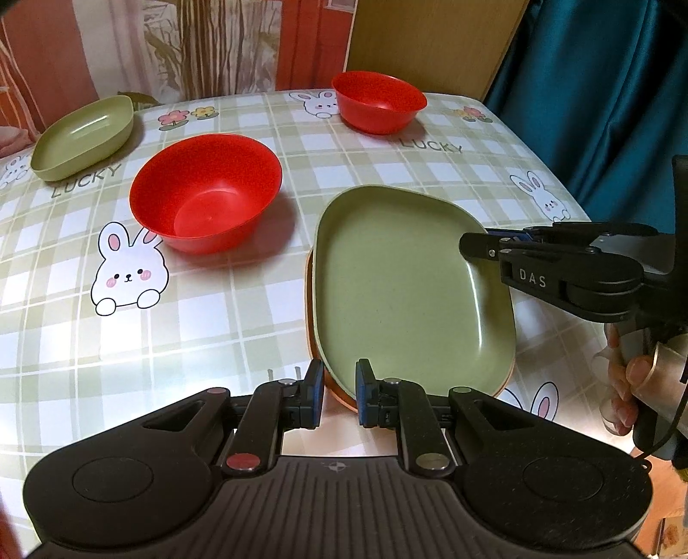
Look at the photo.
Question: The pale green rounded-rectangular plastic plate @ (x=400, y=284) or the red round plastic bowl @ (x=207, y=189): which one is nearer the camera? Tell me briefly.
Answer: The pale green rounded-rectangular plastic plate, I think.

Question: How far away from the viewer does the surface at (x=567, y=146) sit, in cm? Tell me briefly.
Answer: It's about 43.9 cm away.

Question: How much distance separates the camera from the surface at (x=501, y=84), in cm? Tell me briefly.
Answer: It's 48.1 cm away.

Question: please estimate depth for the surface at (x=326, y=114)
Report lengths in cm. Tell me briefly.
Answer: Estimated at 36.5 cm.

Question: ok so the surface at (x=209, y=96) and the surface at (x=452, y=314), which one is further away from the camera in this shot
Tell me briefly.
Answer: The surface at (x=209, y=96) is further away.

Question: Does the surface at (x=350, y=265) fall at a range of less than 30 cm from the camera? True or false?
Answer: True.

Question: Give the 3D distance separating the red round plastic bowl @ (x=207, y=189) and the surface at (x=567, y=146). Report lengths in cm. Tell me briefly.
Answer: Just about 60.0 cm.

